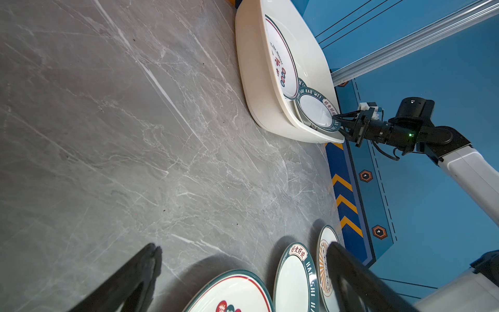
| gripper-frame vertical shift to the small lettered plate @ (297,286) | down by 0.308 metres |
